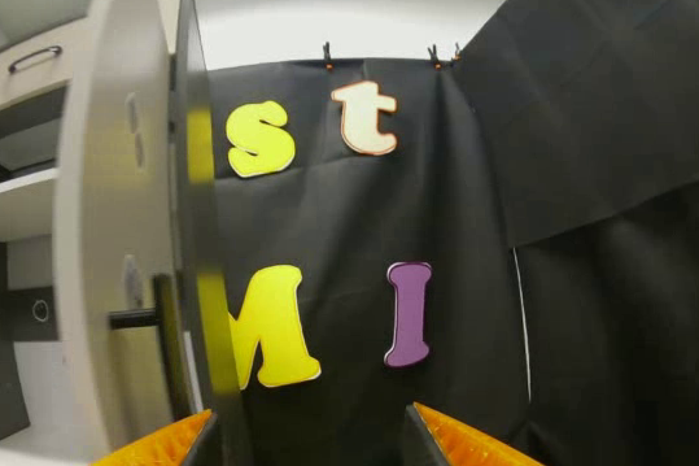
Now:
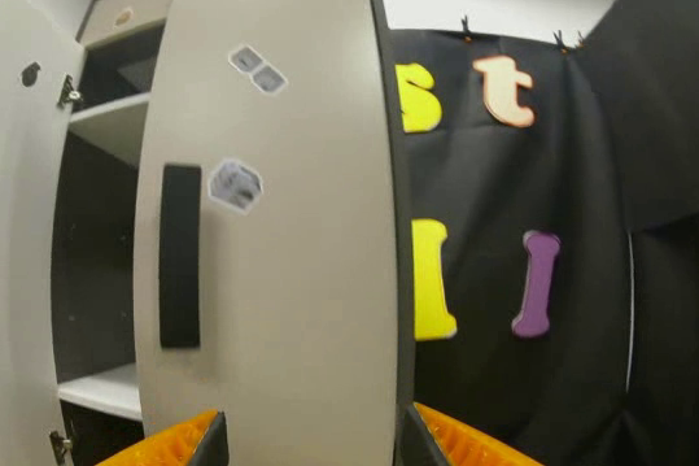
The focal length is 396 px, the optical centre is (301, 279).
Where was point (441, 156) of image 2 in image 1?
[295, 195]
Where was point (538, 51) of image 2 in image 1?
[409, 70]
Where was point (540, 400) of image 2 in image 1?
hidden
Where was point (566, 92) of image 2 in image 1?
[438, 111]
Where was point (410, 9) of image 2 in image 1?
[270, 40]
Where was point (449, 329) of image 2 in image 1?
[312, 371]
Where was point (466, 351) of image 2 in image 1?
[336, 388]
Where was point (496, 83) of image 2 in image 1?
[354, 112]
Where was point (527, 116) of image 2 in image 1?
[388, 142]
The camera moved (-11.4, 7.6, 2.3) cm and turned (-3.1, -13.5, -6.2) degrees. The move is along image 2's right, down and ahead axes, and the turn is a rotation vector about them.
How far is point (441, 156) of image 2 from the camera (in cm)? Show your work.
Same point in image 1: (295, 195)
Lens distortion: too large to triangulate
Estimated depth ≈ 86.3 cm
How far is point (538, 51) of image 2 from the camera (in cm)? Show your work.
Same point in image 1: (409, 70)
Lens distortion: too large to triangulate
Estimated depth ≈ 80.3 cm
